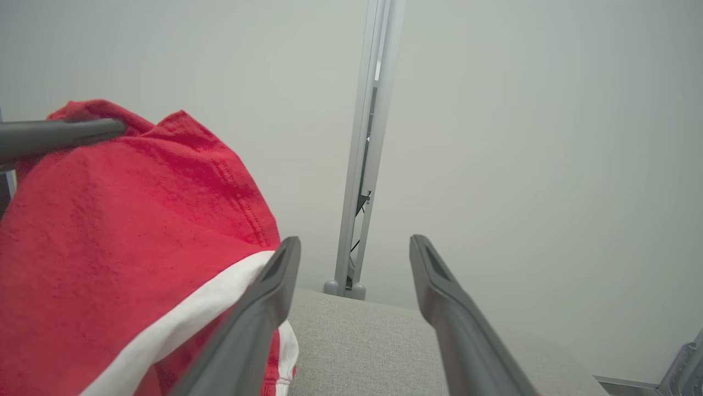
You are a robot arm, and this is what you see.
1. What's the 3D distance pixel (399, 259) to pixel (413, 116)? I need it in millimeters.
Looks like 352 mm.
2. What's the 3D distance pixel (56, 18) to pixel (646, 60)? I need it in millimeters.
Looks like 1351 mm.
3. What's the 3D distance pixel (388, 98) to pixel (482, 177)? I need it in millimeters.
Looks like 285 mm.
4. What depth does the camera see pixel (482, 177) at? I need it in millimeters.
632 mm or so.
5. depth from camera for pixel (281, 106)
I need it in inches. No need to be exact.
Pixel (281, 106) sits about 25 in away.
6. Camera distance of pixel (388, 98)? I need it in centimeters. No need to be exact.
About 61 cm from the camera.
